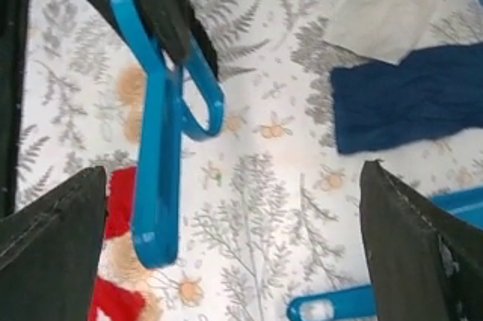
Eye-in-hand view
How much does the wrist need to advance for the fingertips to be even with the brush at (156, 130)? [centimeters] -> 4.0 cm
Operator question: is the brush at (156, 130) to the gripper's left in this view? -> Yes
